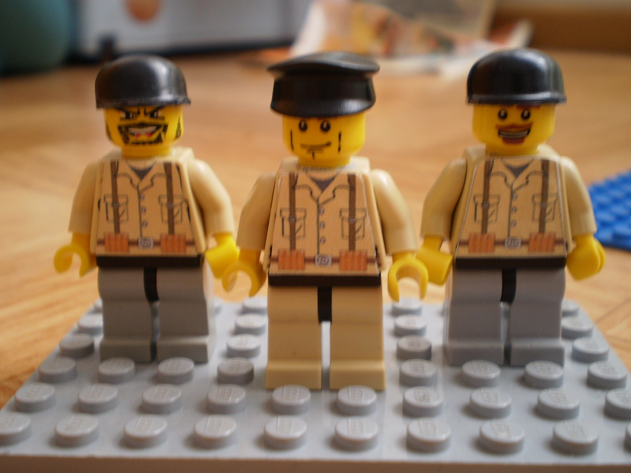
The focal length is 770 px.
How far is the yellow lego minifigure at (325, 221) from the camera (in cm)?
9.5
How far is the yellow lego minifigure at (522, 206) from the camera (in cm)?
10.2
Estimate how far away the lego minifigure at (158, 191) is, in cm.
10.4
